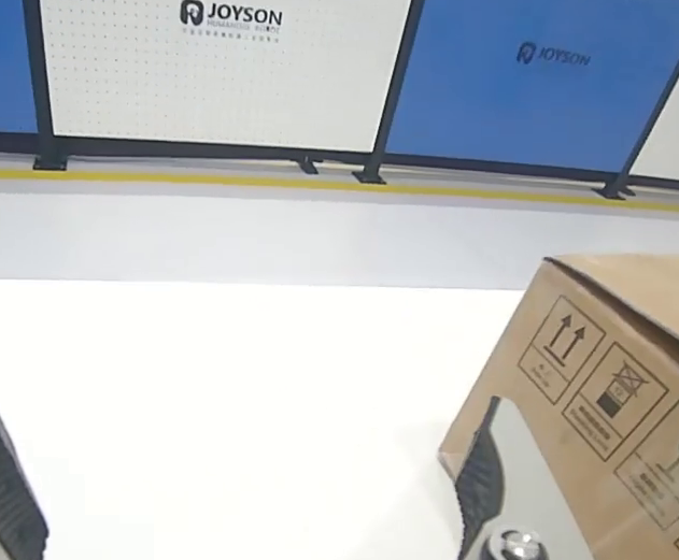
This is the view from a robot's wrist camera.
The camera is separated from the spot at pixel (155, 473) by thirty centimetres.
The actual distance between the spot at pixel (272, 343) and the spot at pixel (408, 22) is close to two hundred twenty-three centimetres.
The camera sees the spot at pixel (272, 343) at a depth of forty-five centimetres.
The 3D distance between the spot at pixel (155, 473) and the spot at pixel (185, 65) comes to two hundred fourteen centimetres.
